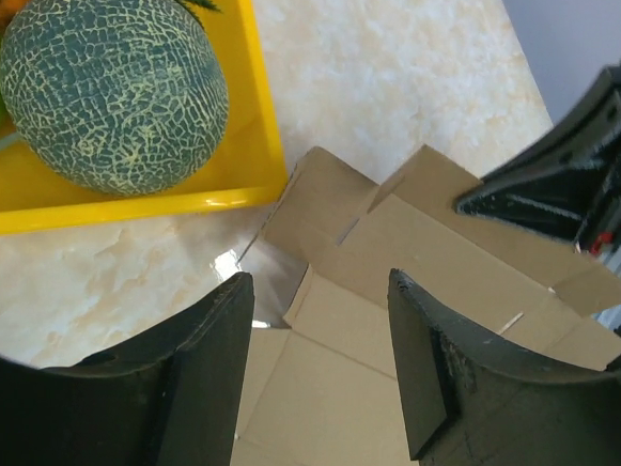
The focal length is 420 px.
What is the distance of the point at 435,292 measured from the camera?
1.136ft

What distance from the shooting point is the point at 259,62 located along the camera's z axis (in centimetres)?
30.2

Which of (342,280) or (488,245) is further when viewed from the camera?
(342,280)

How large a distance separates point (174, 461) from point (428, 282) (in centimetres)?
29.3

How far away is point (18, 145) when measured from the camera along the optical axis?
0.874 feet

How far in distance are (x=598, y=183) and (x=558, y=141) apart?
0.110ft

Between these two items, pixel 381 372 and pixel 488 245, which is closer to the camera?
pixel 488 245

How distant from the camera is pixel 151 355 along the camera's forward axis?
78 millimetres

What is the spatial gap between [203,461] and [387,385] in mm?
315

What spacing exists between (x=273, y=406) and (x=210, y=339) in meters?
0.268

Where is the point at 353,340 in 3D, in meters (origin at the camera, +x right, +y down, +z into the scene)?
(0.037, 0.094, 0.365)

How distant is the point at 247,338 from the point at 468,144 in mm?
466

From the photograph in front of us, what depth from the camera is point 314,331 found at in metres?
0.348

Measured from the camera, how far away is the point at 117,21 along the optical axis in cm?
19.1

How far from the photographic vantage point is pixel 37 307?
263 millimetres

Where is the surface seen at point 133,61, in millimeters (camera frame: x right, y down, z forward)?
(-82, -80, 193)

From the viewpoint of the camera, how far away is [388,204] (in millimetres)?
303

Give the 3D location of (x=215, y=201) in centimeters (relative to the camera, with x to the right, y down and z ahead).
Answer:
(-6.1, -2.0, 26.9)

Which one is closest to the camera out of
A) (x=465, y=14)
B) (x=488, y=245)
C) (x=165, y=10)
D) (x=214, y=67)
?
(x=165, y=10)

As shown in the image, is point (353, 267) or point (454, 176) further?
point (353, 267)

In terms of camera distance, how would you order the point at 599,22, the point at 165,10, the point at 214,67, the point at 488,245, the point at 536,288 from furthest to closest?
the point at 599,22, the point at 536,288, the point at 488,245, the point at 214,67, the point at 165,10

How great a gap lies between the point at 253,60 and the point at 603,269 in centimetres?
30.1

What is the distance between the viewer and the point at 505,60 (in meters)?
0.598
